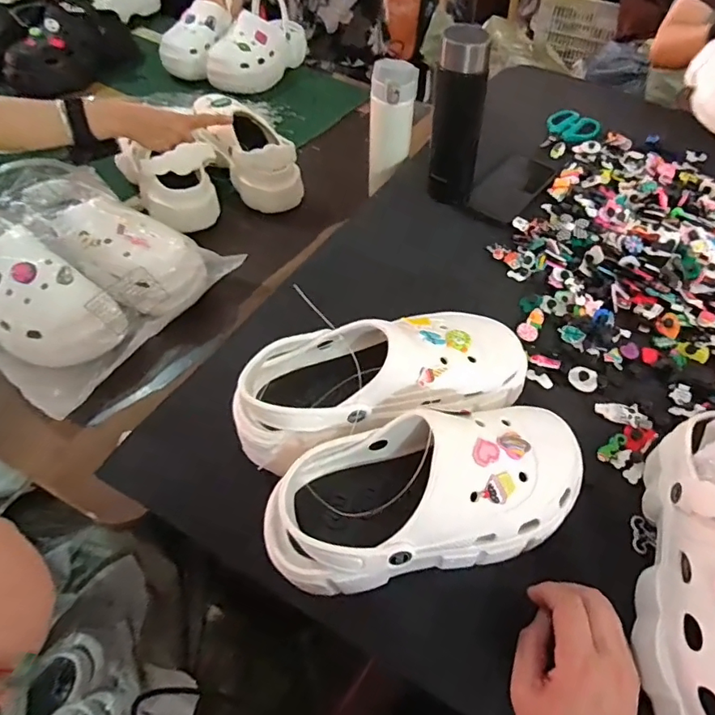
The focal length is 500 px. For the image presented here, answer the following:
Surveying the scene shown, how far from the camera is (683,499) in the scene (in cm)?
34.6

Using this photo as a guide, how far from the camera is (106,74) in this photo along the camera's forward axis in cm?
116.0

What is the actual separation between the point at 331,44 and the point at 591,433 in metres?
1.21

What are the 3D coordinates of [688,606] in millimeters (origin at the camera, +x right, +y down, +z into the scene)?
(227, 169, 321)

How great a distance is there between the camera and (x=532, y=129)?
963 mm

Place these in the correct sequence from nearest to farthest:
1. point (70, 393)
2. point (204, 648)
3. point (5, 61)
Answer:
point (70, 393) < point (204, 648) < point (5, 61)

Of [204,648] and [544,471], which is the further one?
[204,648]

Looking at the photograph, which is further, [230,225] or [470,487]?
[230,225]

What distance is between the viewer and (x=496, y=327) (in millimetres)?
468

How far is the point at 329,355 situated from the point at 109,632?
1.948ft

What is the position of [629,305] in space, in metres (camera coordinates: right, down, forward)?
(0.320, -0.061, 0.547)

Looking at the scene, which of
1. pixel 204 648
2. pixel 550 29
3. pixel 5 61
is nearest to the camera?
pixel 204 648

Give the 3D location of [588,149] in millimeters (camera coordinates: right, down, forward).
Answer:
(368, -330, 742)

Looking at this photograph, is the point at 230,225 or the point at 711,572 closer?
the point at 711,572

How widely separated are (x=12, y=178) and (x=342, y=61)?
2.834ft

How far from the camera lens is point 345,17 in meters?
1.21

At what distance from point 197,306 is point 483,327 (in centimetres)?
42.3

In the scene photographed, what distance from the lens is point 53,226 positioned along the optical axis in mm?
675

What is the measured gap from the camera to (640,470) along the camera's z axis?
1.414 ft

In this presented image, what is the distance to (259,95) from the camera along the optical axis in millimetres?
1081

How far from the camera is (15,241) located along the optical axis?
0.65m

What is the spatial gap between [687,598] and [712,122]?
0.67 m

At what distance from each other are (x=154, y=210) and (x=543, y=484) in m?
0.68
